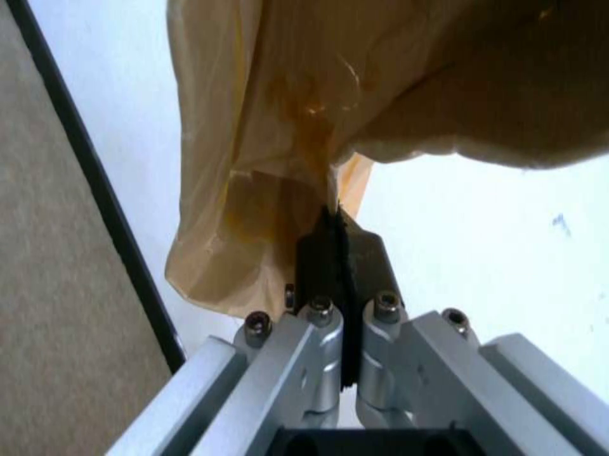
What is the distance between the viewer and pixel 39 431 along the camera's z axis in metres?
0.465

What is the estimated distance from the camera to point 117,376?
57.8 cm

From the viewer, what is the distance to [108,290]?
625mm

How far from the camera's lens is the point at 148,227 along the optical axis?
0.654 metres

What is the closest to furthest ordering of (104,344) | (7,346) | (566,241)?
(566,241) → (7,346) → (104,344)

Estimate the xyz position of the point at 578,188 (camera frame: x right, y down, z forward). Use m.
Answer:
(0.325, -0.038, 0.367)

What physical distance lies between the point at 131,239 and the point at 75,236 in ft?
0.323

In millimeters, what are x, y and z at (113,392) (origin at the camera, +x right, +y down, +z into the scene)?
(-352, 224, 564)

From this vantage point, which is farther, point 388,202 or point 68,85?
point 68,85

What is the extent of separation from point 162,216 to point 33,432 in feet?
1.055

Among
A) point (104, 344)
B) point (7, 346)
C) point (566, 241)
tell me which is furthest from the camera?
point (104, 344)

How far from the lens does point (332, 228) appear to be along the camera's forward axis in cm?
13.0

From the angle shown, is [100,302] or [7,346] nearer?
[7,346]

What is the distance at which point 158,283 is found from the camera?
656mm

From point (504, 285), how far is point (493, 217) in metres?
0.072

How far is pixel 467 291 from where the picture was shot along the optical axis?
0.431 meters

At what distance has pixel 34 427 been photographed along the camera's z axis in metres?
0.463

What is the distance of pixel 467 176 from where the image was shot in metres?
0.409

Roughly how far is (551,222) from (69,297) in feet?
2.521

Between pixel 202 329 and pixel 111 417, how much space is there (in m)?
0.186

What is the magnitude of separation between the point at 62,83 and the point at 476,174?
83.5 centimetres

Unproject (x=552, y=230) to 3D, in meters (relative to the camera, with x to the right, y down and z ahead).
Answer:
(0.308, 0.000, 0.383)
